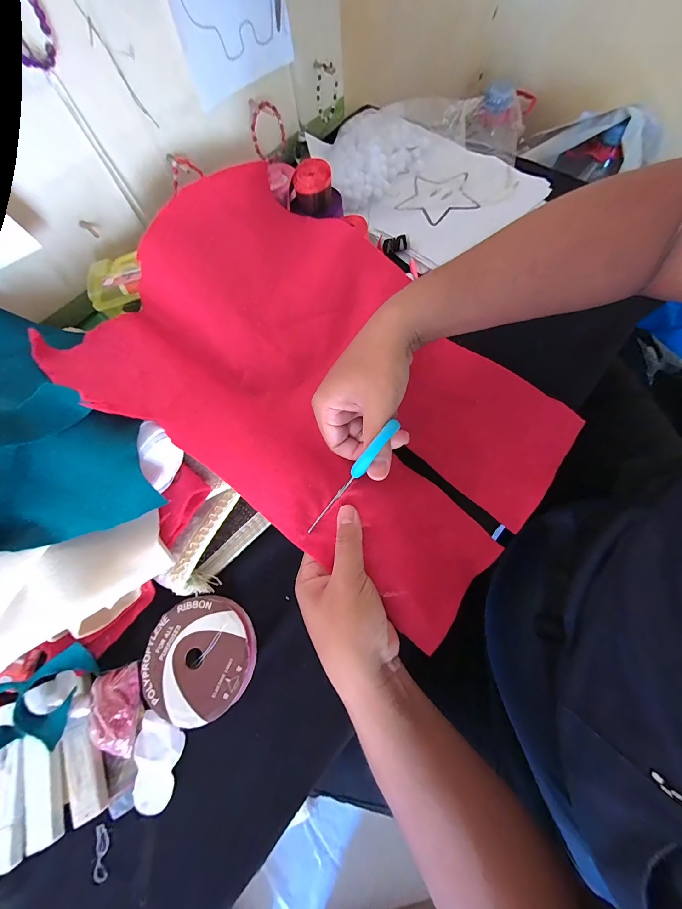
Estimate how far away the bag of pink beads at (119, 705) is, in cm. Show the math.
Opposite edges: (125, 665), (125, 760)
True size ~ 8.2 cm
Size in the image = 760 - 665 = 95 px
Focal length ~ 310 px
Distance from the camera = focal length * true size / size in the image = 310 * 8.2 / 95 = 26.8 cm
